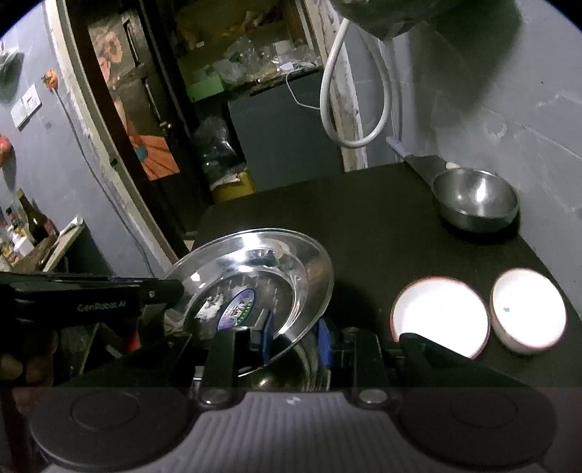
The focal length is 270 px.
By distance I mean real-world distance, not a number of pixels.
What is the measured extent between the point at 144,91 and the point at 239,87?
2.068 ft

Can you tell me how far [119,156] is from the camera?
696 mm

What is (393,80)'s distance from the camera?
528 millimetres

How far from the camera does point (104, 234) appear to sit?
2.618 feet

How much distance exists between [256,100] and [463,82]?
0.828 metres

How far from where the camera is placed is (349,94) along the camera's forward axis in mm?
606

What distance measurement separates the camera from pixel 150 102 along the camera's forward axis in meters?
1.179

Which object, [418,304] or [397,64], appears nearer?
[418,304]

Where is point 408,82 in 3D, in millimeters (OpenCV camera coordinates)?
(246, -364, 461)

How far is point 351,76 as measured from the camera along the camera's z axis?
1.865 feet

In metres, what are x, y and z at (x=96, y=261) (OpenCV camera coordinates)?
(-0.777, 0.039, 0.859)

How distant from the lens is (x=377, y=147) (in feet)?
2.240

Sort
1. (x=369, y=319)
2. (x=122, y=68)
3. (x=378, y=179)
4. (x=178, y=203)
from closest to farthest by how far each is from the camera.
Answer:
(x=369, y=319) → (x=378, y=179) → (x=122, y=68) → (x=178, y=203)

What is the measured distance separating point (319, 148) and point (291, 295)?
99.8cm

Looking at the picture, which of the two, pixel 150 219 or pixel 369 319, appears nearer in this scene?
pixel 369 319

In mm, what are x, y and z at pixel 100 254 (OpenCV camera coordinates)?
(-741, 14, 845)

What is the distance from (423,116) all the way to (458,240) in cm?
32.7

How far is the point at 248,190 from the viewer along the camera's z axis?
1633 mm

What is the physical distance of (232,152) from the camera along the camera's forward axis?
1549 millimetres

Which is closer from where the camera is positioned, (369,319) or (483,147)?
(369,319)

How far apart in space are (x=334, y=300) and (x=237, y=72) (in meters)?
1.744

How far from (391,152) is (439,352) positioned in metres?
0.725

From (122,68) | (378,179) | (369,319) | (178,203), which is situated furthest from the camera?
(178,203)
